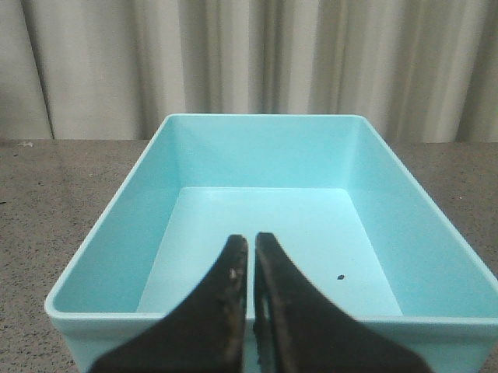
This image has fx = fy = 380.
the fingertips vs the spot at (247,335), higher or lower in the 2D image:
higher
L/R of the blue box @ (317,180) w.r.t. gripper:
right
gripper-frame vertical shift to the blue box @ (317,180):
11.2 cm down
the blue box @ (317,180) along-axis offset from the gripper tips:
35.8 cm
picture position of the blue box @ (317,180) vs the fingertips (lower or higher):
higher
